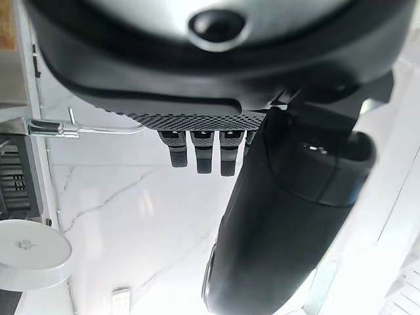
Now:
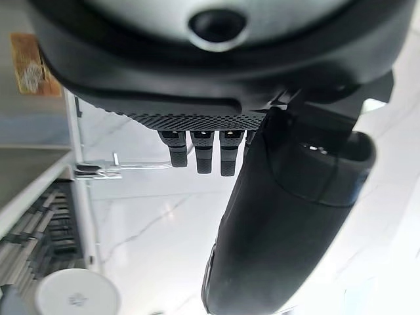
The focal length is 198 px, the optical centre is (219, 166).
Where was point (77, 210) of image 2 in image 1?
[33, 168]
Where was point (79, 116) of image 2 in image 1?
[37, 76]
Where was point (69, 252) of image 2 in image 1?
[23, 210]
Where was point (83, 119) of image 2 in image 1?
[41, 79]
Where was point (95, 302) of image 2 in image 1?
[43, 248]
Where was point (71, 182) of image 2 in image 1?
[26, 136]
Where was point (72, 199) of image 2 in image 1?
[27, 155]
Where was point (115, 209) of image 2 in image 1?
[77, 177]
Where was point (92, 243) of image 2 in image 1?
[51, 207]
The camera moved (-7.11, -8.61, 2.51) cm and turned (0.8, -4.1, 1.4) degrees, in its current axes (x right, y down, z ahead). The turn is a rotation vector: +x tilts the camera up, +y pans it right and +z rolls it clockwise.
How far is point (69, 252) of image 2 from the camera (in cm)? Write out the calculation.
In image 1: (23, 210)
Lens distortion: small
With the camera's turn undone = (23, 210) rotated by (-0.8, 4.1, -1.4) degrees = (50, 214)
Disparity in y = 214 - 252 = -38 px
Pixels from centre = 214 - 166 = 48 px
Depth = (focal length × move down - pixels from centre × move ahead) / disparity = (198 × (-8.61) - 48 × 2.51) / (-38) = (-1704.78 - 120.48) / (-38) = -1825.26 / (-38) = 48.0 cm
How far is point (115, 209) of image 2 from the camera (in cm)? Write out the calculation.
In image 1: (77, 177)
Lens distortion: small
With the camera's turn undone = (77, 177) rotated by (-0.8, 4.1, -1.4) degrees = (98, 182)
Disparity in y = 182 - 209 = -27 px
Pixels from centre = 182 - 166 = 16 px
Depth = (focal length × move down - pixels from centre × move ahead) / disparity = (198 × (-8.61) - 16 × 2.51) / (-27) = (-1704.78 - 40.16) / (-27) = -1744.94 / (-27) = 64.6 cm
